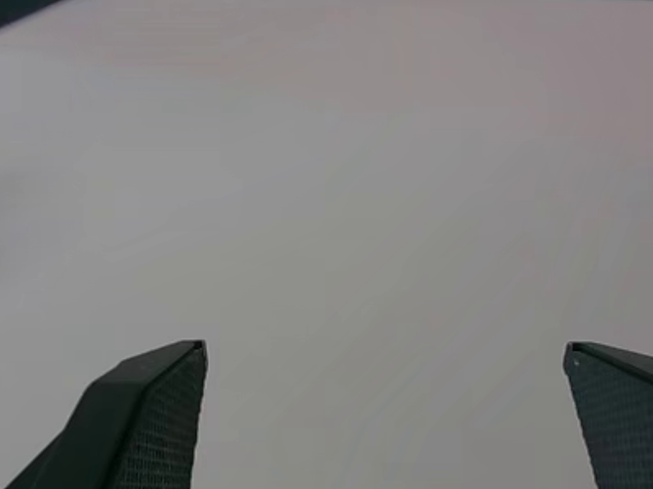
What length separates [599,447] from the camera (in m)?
0.091

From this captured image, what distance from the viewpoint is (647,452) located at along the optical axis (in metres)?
0.078

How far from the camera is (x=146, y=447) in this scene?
72 mm

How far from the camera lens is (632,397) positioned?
8.2 cm

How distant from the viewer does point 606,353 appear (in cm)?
9.3

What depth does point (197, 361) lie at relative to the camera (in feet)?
0.318

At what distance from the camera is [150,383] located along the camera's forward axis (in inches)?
2.94

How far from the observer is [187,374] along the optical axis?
0.091m
